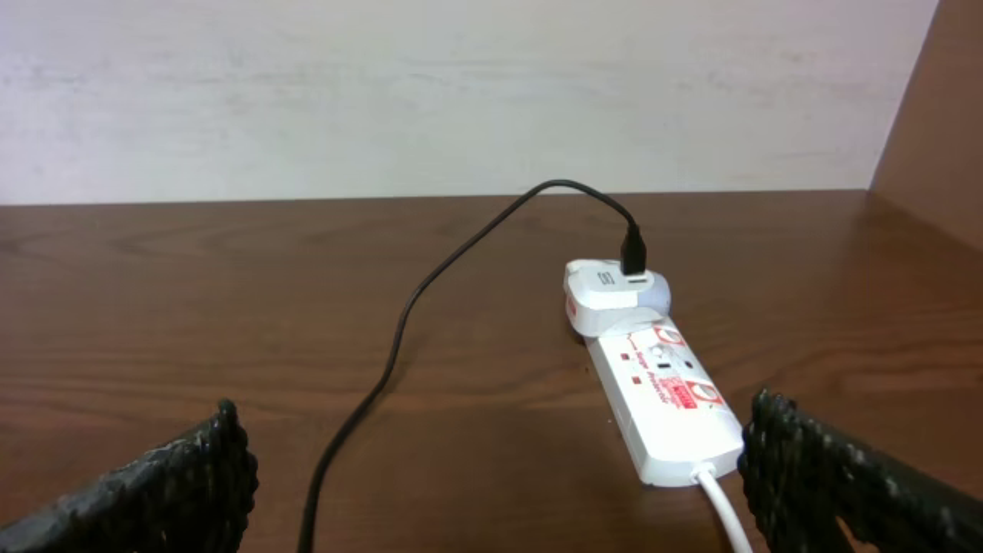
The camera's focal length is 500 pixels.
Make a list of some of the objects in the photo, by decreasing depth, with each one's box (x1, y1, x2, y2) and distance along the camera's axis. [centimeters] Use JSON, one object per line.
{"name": "black USB cable", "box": [296, 180, 647, 553], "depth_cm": 34.3}
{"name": "white plug adapter", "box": [564, 260, 743, 487], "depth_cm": 27.4}

